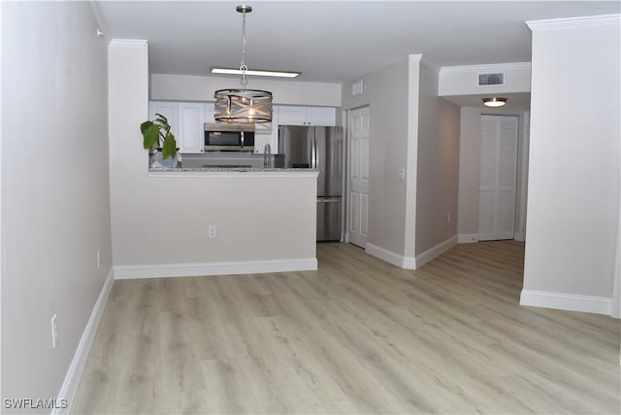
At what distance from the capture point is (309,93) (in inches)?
304

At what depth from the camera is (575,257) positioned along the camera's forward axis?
14.1 feet

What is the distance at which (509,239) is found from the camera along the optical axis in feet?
27.5

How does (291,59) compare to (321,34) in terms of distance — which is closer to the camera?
(321,34)

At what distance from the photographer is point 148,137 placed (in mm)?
5051

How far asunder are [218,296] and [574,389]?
2834mm

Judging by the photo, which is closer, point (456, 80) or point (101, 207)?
point (101, 207)

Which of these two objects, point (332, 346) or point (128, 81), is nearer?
point (332, 346)

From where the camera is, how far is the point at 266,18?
4.33 meters

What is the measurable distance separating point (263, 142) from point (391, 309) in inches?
163

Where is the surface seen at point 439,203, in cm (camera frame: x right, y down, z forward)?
(161, -5, 674)

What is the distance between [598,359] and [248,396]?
2.13 metres

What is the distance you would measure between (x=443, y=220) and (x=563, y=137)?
2896 mm

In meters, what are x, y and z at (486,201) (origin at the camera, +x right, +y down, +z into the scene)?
(2.69, -0.09, 8.19)

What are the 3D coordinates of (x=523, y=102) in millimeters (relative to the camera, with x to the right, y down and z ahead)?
(2817, -1386, 7098)

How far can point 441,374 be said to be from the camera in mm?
2986

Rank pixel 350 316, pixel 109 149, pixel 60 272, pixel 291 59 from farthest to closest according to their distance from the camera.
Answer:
pixel 291 59, pixel 109 149, pixel 350 316, pixel 60 272

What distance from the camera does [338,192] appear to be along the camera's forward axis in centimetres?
786

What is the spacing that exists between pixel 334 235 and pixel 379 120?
205 cm

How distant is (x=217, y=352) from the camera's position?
3295 mm

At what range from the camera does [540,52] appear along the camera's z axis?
4305mm

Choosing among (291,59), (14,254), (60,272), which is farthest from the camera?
(291,59)

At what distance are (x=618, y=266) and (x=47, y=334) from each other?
155 inches
